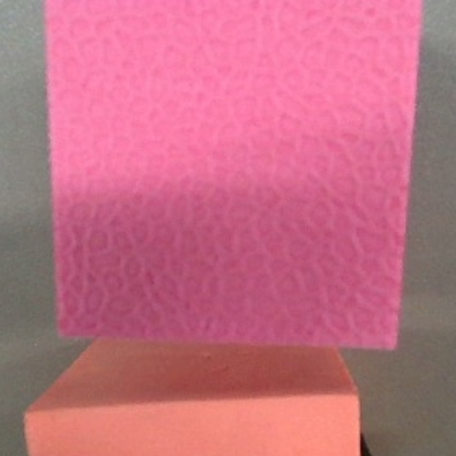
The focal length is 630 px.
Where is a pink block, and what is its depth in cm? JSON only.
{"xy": [232, 122], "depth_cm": 9.9}
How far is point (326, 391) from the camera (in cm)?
11.4
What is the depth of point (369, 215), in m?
0.101
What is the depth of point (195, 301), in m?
0.105
